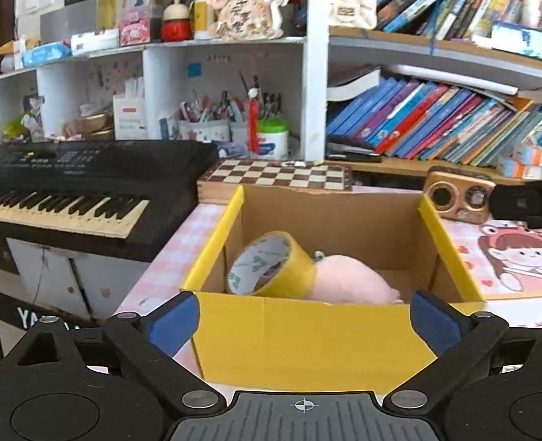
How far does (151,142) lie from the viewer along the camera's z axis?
794 mm

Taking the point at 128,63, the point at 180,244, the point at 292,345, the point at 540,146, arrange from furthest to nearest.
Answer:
the point at 128,63 → the point at 540,146 → the point at 180,244 → the point at 292,345

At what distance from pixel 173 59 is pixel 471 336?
98.3cm

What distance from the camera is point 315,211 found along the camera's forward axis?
17.39 inches

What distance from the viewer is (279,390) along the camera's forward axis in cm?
30.4

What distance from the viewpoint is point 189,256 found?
507 millimetres

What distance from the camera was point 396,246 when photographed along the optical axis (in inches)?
17.46

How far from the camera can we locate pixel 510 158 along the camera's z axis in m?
0.689

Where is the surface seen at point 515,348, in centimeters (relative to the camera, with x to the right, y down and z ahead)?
(6.4, 3.5, 7.5)

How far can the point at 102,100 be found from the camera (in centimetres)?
104.8

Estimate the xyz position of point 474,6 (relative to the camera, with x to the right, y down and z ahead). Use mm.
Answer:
(441, -475, 590)

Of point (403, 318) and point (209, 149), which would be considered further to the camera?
point (209, 149)

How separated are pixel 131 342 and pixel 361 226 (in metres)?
0.388

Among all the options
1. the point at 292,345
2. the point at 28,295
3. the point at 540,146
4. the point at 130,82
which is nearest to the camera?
the point at 292,345

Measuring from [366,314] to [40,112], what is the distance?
3.449 feet

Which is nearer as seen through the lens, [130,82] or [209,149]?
[209,149]

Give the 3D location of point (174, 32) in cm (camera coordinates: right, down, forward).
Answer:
(-22.7, -41.8, 70.6)

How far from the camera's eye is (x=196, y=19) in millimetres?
690

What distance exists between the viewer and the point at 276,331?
26.5 cm

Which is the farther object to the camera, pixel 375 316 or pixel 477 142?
pixel 477 142

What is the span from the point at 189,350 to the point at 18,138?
3.465ft

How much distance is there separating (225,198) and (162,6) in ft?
1.683

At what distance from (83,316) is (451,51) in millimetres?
1426
